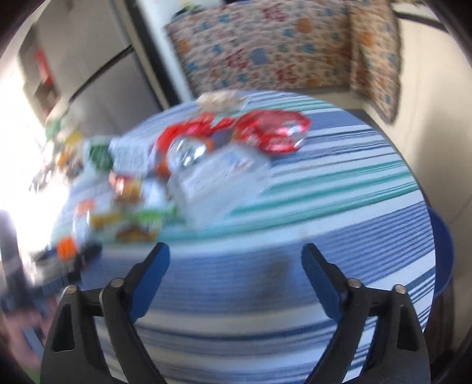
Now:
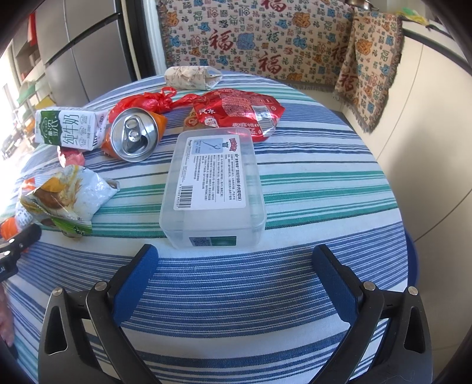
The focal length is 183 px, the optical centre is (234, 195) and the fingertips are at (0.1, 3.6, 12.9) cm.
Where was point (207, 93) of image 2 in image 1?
[243, 116]
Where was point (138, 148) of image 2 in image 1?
[190, 168]
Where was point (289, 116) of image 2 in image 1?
[315, 125]
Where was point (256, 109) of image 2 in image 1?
[287, 124]
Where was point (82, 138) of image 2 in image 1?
[135, 165]
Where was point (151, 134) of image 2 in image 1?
[201, 156]
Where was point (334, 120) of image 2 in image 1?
[354, 122]
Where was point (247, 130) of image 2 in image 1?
[282, 144]
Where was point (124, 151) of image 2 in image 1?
[179, 172]
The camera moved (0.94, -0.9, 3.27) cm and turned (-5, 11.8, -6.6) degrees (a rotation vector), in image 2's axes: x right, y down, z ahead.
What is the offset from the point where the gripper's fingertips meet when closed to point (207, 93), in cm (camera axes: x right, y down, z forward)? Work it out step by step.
In image 1: (243, 116)
Lens distortion: too large to triangulate
Estimated depth ~ 17.1 cm
Right of the camera ~ -2.8 cm
Down from the camera ~ -10.7 cm
Offset = (right, down, depth) - fingertips = (-2.8, -10.7, 17.1) - (0.1, 3.6, 12.9) = (-2.9, -14.3, 4.2) cm
Would closing now pinch that exact spot? no
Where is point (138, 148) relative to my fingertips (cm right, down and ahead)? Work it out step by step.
In image 1: (190, 168)
Lens distortion: too large to triangulate
Estimated depth ~ 15.5 cm
Right of the camera ~ -9.2 cm
Down from the camera ~ -4.5 cm
Offset = (right, down, depth) - fingertips = (-9.2, -4.5, 15.5) - (0.1, 3.6, 12.9) = (-9.3, -8.1, 2.6) cm
Would closing now pinch that exact spot? no
